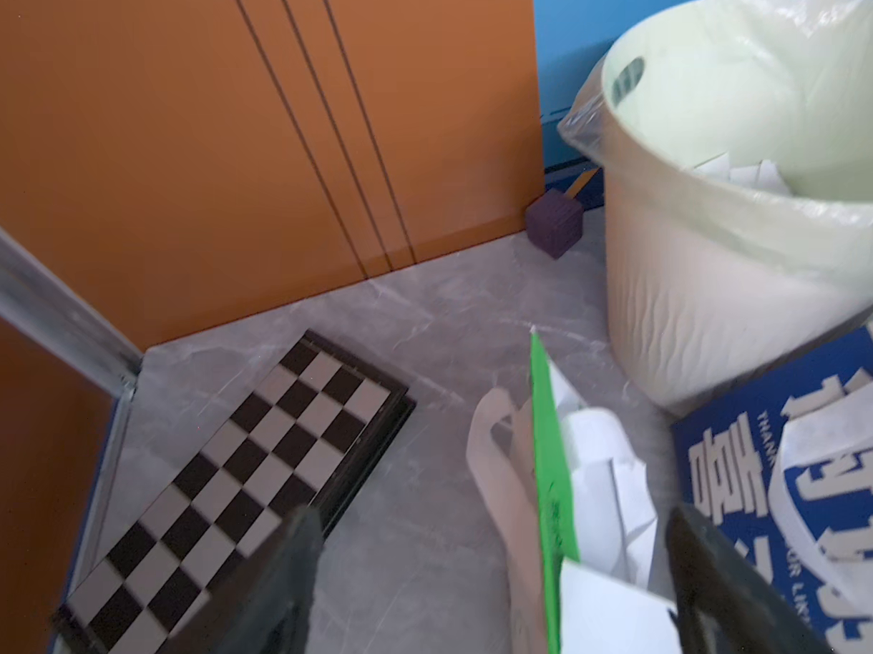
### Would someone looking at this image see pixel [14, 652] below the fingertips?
yes

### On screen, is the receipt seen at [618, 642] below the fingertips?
yes

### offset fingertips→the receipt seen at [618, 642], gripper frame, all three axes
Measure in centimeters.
5.1 to the right; 13.6 down; 4.9 forward

